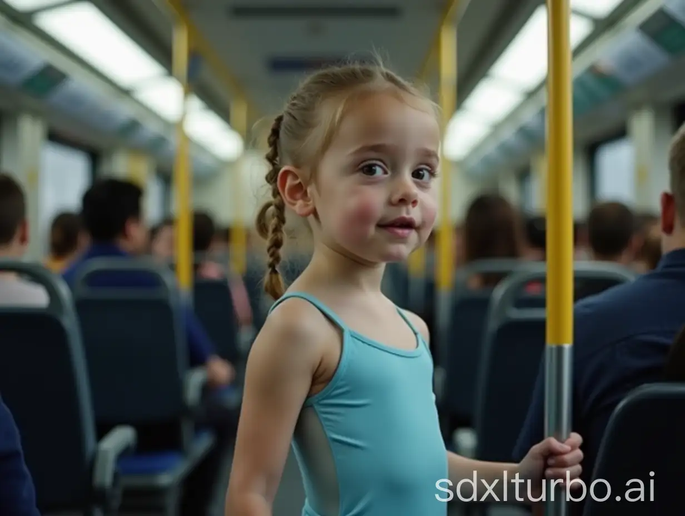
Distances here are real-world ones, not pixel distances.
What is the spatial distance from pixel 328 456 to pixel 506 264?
2340 mm

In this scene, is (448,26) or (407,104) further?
(448,26)

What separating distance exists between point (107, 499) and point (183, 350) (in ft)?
2.87

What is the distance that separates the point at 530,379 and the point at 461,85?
5.72 meters

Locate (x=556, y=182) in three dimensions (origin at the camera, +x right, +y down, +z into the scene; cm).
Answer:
(28, -10, 109)

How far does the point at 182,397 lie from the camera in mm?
2906

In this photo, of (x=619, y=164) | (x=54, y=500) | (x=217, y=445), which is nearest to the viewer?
(x=54, y=500)

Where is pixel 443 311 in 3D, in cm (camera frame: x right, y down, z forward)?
(47, 25, 396)

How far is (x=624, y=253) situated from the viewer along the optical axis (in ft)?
11.2

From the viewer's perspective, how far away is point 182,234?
3.69m

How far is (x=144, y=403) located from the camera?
9.41 feet

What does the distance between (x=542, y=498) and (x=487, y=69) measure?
602cm

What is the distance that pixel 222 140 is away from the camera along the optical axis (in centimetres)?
1196

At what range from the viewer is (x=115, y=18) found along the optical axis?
5.03 m

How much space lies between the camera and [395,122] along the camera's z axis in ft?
3.40

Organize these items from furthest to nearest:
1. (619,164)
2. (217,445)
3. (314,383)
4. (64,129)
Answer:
1. (619,164)
2. (64,129)
3. (217,445)
4. (314,383)

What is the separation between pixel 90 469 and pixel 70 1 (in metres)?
3.23

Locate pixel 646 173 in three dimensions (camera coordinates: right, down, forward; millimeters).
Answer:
(2457, -681, 6824)

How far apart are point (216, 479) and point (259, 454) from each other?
268 cm

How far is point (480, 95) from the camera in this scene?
26.9ft

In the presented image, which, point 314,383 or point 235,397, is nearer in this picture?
point 314,383

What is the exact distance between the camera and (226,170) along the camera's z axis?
14906 mm
